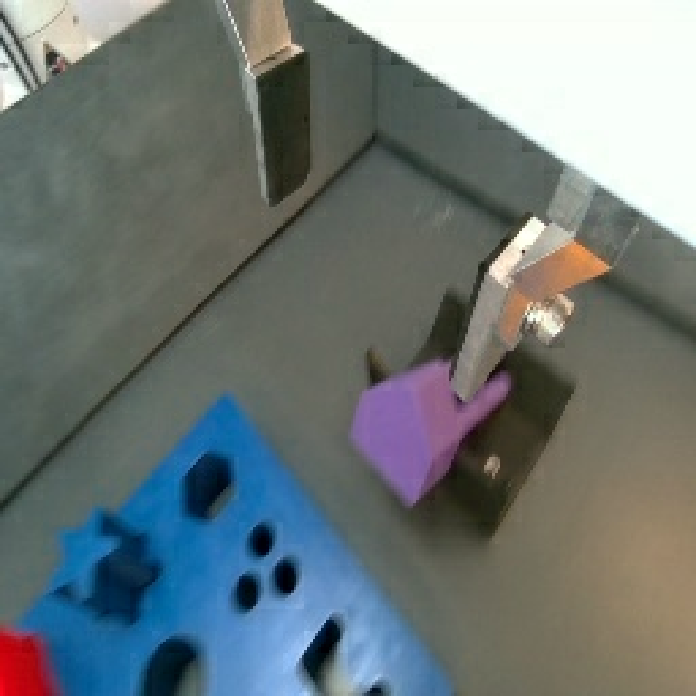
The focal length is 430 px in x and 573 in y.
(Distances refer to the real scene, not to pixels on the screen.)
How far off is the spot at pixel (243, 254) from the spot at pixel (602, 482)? 37.8 centimeters.
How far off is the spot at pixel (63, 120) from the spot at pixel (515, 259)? 45.0 centimeters.
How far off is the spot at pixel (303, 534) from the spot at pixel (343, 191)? 33.0 centimeters.
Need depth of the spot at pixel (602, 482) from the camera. 32.4 centimeters.
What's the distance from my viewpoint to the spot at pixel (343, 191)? 51.6 centimeters.
